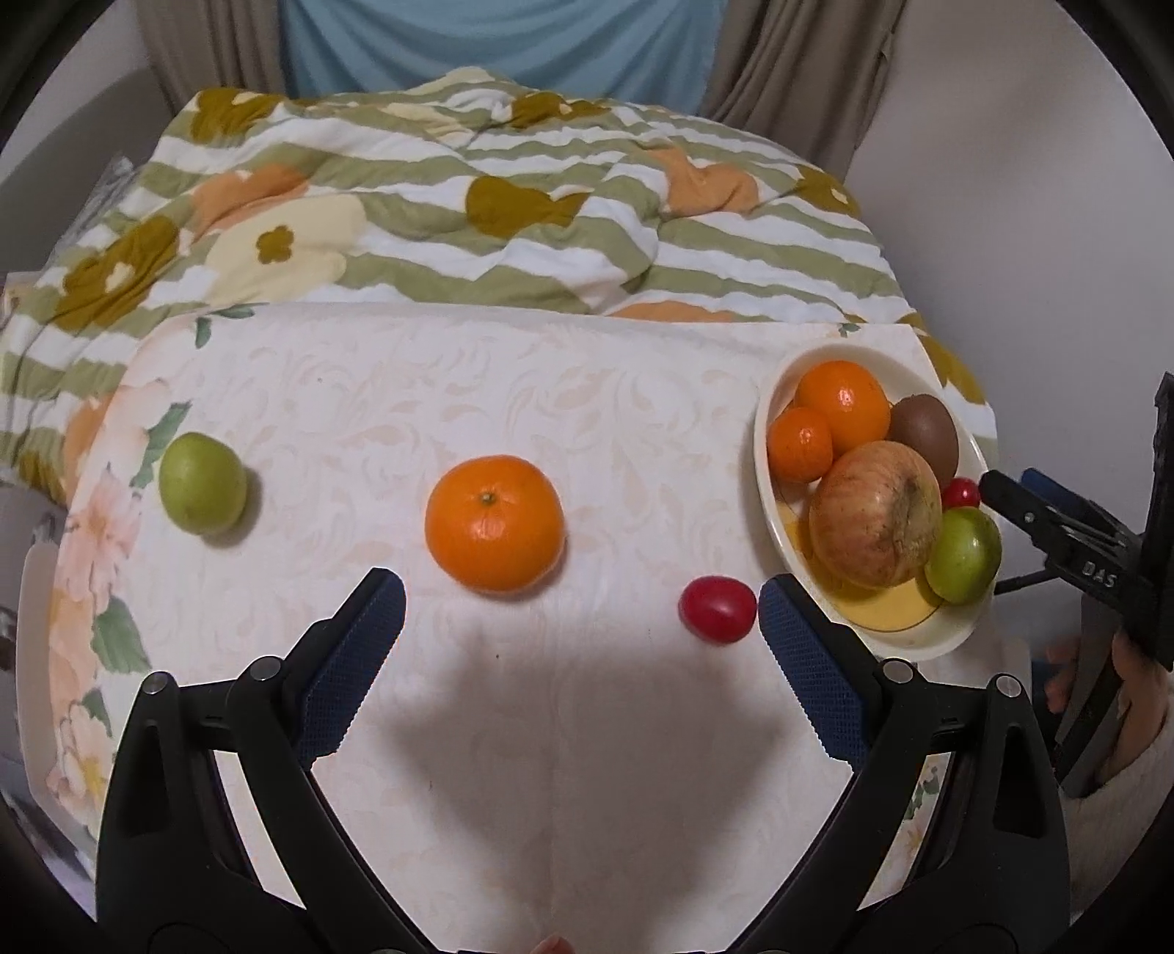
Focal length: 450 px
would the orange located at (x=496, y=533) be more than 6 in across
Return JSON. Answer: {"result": false}
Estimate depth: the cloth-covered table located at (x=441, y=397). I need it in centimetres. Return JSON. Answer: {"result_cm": 23.6}
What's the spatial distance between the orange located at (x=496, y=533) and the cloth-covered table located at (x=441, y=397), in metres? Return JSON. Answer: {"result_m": 0.104}
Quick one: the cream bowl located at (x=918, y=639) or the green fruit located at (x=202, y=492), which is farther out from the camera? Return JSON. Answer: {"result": "cream bowl"}
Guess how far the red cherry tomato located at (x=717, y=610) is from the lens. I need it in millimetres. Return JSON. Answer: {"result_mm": 179}
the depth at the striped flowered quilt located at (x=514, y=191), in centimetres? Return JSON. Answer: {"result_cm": 56.7}
